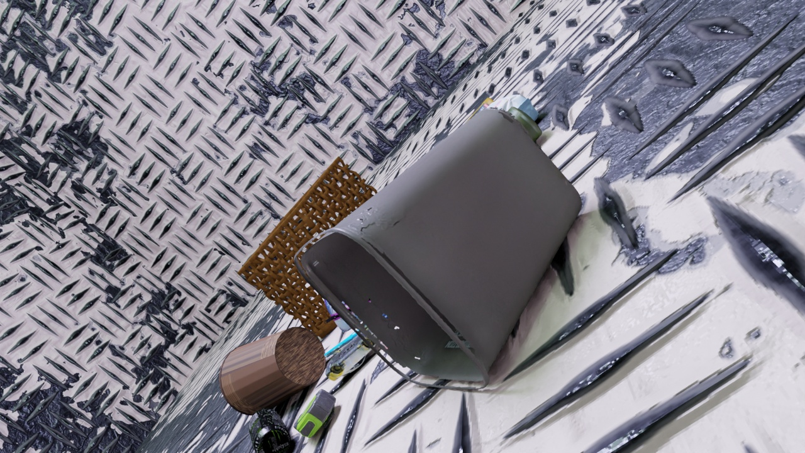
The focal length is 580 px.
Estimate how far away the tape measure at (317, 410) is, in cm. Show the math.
Opposite edges: (330, 393), (301, 435)
Physical size across the view ≈ 6.9 cm
Size in pixels = √((330 − 301)² + (435 − 393)²) = 51 px
Distance = focal length × physical size / size in pixels = 580 × 6.9 / 51 = 78.5 cm
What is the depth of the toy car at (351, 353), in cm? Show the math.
Opposite edges: (326, 376), (364, 341)
Physical size across the view ≈ 7.5 cm
Size in pixels = √((364 − 326)² + (376 − 341)²) = 52 px
Distance = focal length × physical size / size in pixels = 580 × 7.5 / 52 = 83.7 cm
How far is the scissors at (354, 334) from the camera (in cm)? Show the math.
Opposite edges: (329, 311), (372, 346)
Physical size across the view ≈ 8.5 cm
Size in pixels = √((372 − 329)² + (346 − 311)²) = 55 px
Distance = focal length × physical size / size in pixels = 580 × 8.5 / 55 = 89.6 cm
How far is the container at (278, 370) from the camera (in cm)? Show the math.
Opposite edges: (220, 390), (324, 351)
Physical size across the view ≈ 19.6 cm
Size in pixels = √((324 − 220)² + (390 − 351)²) = 111 px
Distance = focal length × physical size / size in pixels = 580 × 19.6 / 111 = 102.4 cm
